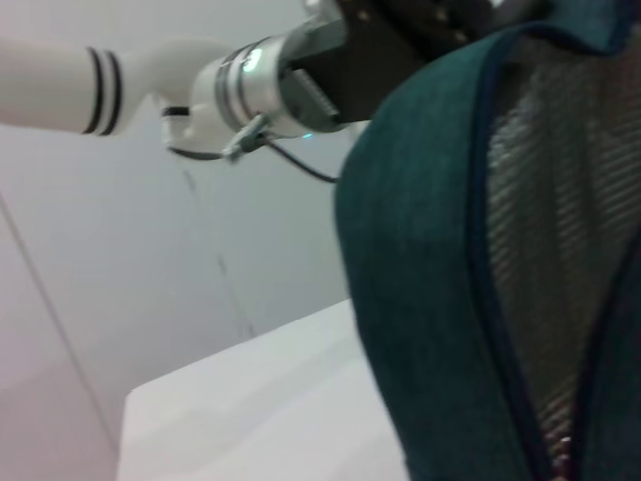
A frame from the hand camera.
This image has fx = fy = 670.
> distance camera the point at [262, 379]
It's roughly 596 millimeters from the lens.
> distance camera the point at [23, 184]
It's roughly 1261 millimeters from the lens.
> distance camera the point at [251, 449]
It's roughly 465 millimeters from the lens.
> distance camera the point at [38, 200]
It's roughly 1270 millimeters from the lens.
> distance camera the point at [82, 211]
It's roughly 1290 millimeters from the lens.
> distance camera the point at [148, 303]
It's roughly 1340 millimeters from the lens.
